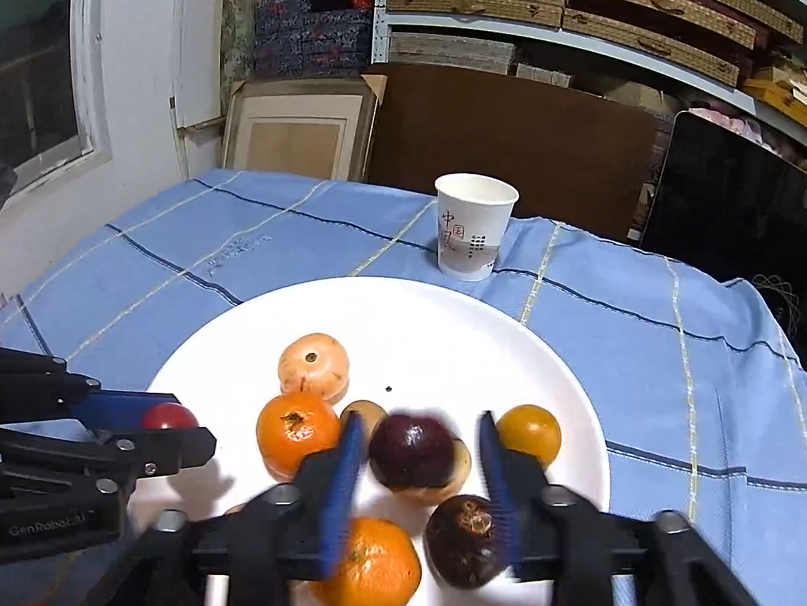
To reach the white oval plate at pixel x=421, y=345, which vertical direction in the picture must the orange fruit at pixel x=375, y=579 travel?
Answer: Up.
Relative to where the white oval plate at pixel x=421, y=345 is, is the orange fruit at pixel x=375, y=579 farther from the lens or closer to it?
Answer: Closer.
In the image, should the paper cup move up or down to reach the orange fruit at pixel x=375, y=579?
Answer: Down.
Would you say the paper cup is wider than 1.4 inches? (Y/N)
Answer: Y.
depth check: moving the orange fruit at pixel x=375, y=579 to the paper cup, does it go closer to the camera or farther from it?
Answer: Farther.
